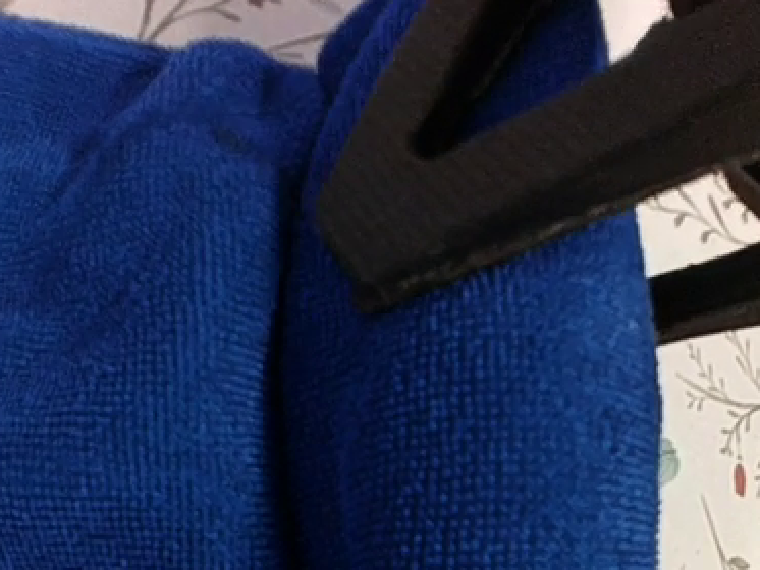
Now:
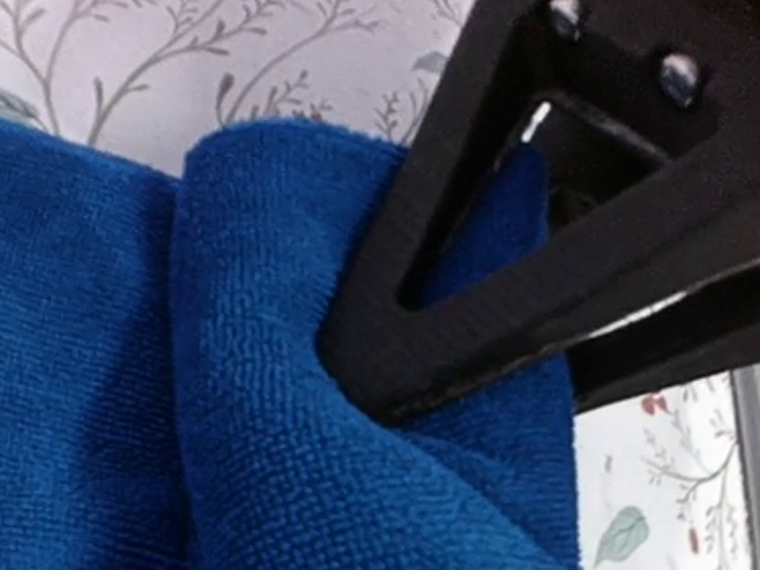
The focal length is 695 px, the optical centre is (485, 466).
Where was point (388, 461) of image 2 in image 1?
moved
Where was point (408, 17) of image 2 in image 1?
out of view
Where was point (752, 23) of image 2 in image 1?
out of view
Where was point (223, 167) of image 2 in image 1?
moved
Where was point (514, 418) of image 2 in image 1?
moved
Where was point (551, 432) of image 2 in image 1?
moved
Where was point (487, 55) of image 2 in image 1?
moved
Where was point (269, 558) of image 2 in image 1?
moved
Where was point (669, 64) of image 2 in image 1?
out of view
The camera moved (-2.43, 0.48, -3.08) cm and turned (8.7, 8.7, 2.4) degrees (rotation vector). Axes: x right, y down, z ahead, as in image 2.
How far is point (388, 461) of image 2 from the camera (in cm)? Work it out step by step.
In image 1: it moved, so can't triangulate
Depth by eye: about 7.6 cm
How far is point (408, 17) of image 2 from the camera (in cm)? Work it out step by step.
In image 1: out of view, so can't triangulate
Depth by eye: about 19.4 cm
